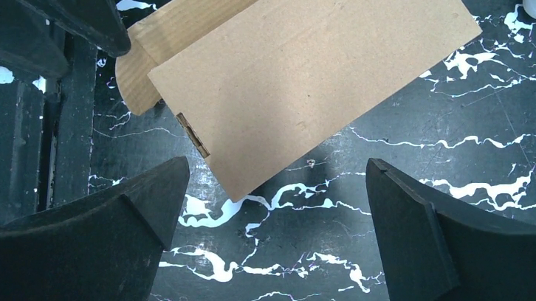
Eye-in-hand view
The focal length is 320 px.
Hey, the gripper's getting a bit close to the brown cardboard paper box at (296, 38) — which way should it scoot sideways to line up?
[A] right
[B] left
A

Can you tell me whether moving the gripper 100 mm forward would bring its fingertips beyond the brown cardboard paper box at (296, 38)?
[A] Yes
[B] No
A

